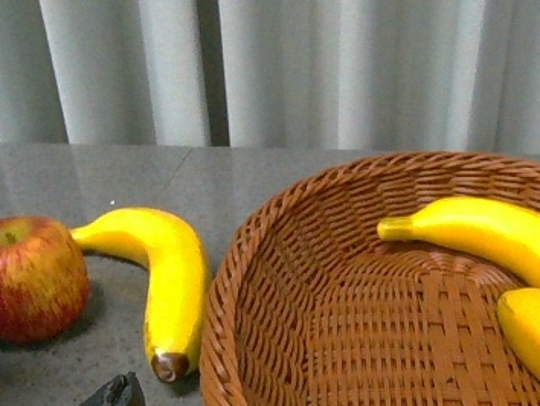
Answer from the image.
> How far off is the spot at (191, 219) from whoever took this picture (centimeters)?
It's roughly 50.5 cm from the lens.
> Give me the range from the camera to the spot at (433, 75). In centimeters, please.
That's 63.7 cm.
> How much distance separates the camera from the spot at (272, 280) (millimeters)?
Roughly 338 mm.
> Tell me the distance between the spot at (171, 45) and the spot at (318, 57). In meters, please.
Roughly 0.147 m in a straight line.
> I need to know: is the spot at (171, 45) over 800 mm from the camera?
no
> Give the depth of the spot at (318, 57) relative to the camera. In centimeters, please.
Roughly 63.7 cm.
